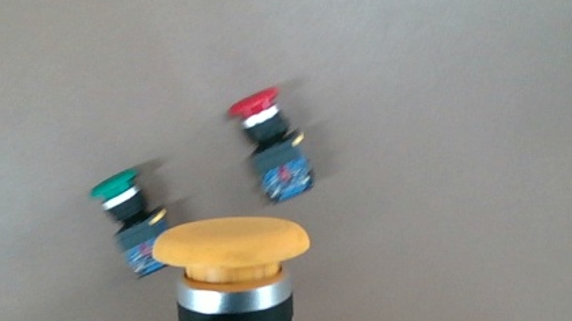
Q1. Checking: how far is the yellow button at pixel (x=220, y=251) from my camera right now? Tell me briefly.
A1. Close to 124 mm.

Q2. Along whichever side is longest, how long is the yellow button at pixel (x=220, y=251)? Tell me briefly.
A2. My estimate is 38 mm.

